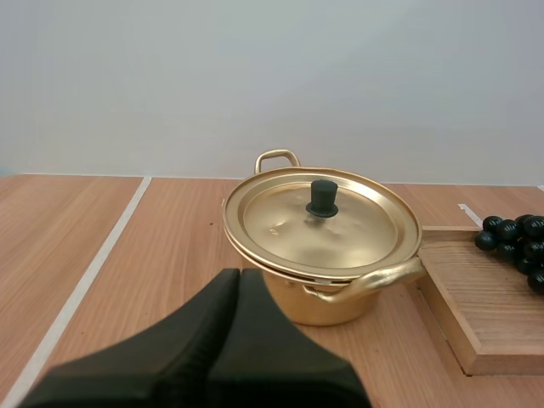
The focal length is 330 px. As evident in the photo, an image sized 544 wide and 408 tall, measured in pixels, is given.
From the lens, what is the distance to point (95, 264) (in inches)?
12.75

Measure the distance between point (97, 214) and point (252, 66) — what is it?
0.865 feet

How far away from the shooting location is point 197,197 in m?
0.446

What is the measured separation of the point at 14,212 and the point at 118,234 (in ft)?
0.472

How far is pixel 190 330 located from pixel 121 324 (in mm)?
231

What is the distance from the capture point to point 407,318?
0.286 metres

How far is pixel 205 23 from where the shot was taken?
1.263 ft

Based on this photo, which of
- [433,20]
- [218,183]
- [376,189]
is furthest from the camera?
[218,183]

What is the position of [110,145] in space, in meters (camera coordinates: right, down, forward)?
(-0.235, -0.081, 0.462)

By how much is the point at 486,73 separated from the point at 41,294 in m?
0.563

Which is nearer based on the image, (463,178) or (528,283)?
(528,283)

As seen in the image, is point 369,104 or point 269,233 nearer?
point 269,233

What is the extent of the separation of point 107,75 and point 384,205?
1.209 feet

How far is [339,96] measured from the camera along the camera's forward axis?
0.439 meters

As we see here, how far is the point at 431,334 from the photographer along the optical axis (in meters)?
0.273

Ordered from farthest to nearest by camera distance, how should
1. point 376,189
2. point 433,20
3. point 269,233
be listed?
point 433,20, point 376,189, point 269,233

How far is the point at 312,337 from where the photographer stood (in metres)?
0.264

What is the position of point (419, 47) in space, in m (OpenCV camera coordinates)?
(0.177, -0.195, 0.409)

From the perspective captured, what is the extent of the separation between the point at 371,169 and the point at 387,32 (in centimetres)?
18.7

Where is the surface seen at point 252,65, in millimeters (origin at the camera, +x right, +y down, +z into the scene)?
(-32, -173, 413)

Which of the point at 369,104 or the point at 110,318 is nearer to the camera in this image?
the point at 110,318

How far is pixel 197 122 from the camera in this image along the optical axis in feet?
1.476

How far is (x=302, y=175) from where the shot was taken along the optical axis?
352mm
